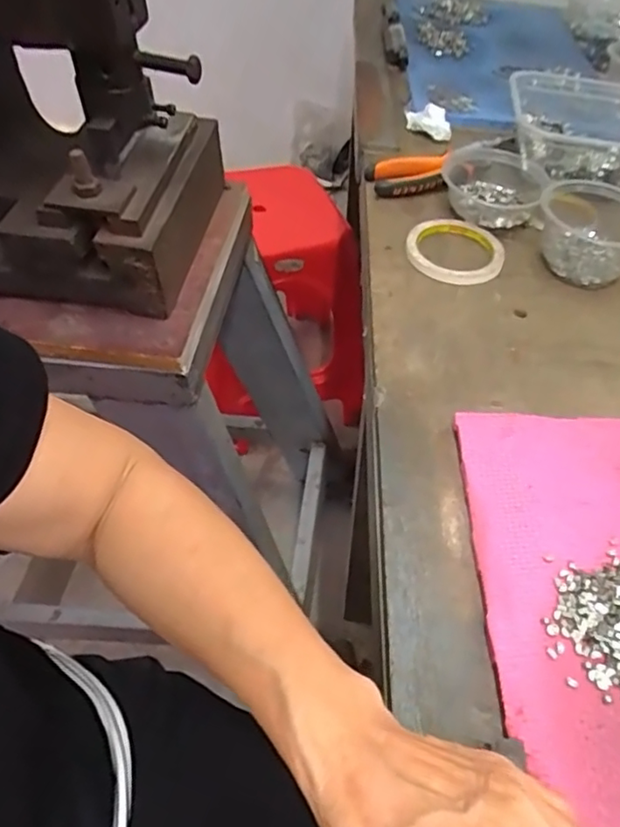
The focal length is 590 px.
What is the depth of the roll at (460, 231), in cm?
59.9
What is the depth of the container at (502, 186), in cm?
64.8
